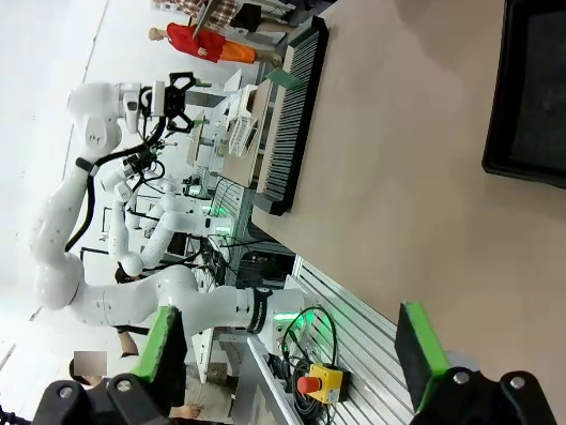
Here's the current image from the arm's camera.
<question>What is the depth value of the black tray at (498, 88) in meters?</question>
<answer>Roughly 0.319m from the viewpoint.</answer>
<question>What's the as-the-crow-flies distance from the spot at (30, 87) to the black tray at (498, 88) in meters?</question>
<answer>Approximately 5.062m.</answer>
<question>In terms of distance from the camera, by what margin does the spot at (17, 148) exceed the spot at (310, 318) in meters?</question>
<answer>The spot at (17, 148) is 2.998m farther back.</answer>
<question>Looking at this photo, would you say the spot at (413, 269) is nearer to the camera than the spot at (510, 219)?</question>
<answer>No</answer>
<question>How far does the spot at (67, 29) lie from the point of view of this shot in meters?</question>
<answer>3.865m.</answer>
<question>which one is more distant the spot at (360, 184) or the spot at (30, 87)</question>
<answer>The spot at (30, 87) is the more distant one.</answer>
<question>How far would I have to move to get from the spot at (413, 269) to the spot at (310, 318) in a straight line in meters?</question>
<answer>About 0.588m.</answer>
